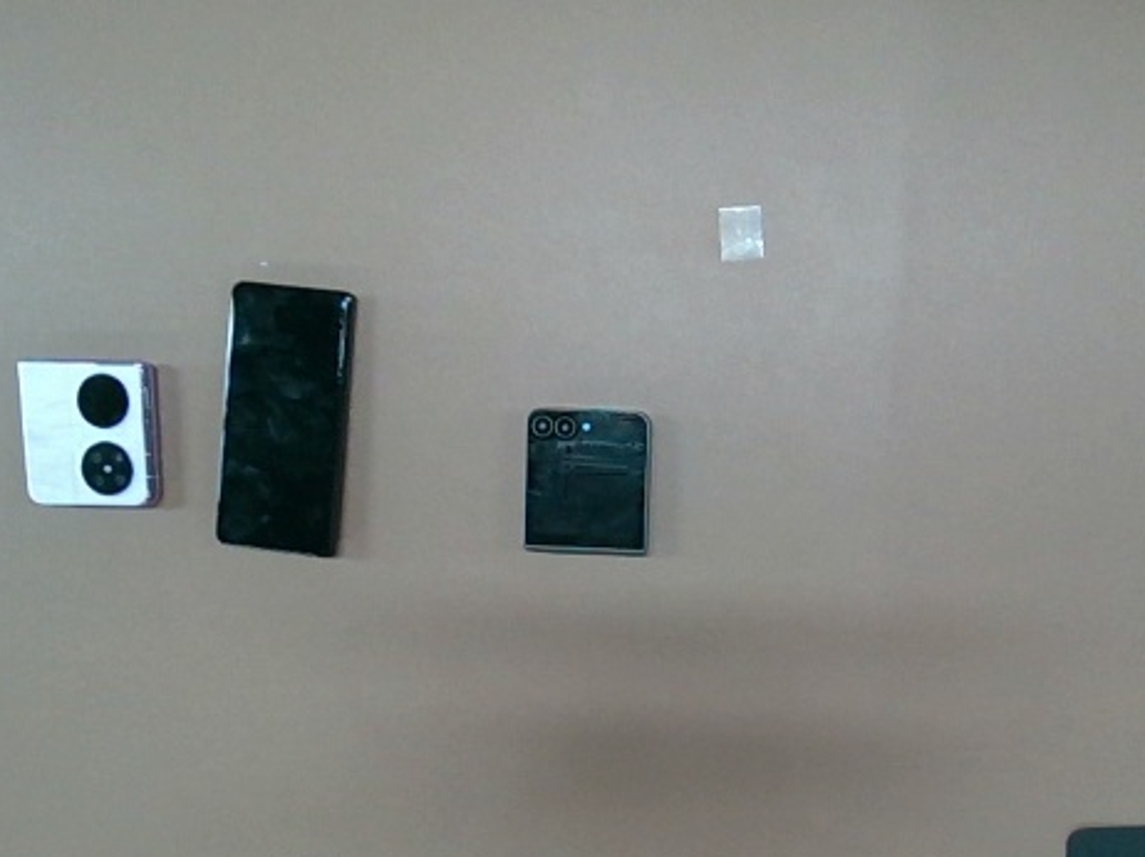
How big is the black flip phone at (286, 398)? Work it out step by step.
Real size ≈ 15.3 cm
Endpoints: (276, 548), (294, 288)
Size in the image = sqrt((294 - 276)^2 + (548 - 288)^2) = 261 px
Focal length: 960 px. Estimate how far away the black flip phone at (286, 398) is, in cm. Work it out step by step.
Distance = focal length * real size / size in the image = 960 * 15.3 / 261 = 56.3 cm
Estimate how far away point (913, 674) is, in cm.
57.7
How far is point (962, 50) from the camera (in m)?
0.53
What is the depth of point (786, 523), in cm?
56.9
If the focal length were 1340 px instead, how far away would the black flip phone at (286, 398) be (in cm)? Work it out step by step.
Distance = focal length * real size / size in the image = 1340 * 15.3 / 261 = 78.6 cm
